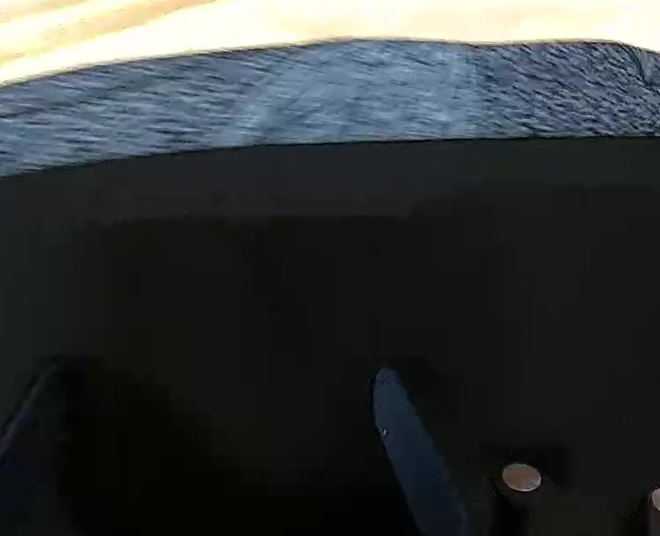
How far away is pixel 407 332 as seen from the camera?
0.139 m

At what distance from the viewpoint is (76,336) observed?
128 mm

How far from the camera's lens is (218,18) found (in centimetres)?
12.6

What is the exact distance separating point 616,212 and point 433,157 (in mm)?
64

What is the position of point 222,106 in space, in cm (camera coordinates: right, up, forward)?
(-2.7, 4.2, 13.7)

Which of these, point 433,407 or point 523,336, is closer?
point 433,407

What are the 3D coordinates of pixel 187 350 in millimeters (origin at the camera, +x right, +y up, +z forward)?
(-35, -21, 131)

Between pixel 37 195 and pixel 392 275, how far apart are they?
98 mm

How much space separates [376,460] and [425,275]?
0.049 meters

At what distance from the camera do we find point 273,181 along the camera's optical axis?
14.3 cm

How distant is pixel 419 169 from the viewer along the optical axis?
149 millimetres

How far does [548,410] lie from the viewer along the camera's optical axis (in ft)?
0.456

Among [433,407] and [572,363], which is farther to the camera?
[572,363]

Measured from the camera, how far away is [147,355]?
0.130 m

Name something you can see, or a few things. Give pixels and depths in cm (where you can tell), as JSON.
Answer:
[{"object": "peach sheet", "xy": [124, 12]}, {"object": "dark pants", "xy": [212, 276], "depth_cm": 13.6}]

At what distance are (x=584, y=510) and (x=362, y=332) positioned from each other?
7.4cm

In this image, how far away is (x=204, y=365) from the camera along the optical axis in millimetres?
131
